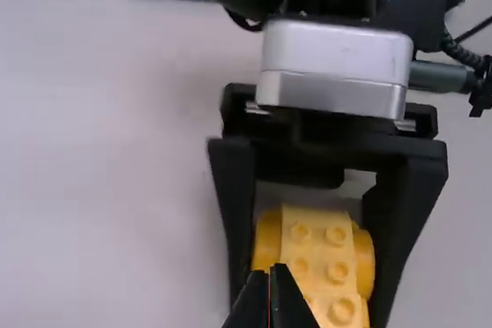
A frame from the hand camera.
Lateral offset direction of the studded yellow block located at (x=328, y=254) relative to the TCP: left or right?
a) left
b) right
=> b
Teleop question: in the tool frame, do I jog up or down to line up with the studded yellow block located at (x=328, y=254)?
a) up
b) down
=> b
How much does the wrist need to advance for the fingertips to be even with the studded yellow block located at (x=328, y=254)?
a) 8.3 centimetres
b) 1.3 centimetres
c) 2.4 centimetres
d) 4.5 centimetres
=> d
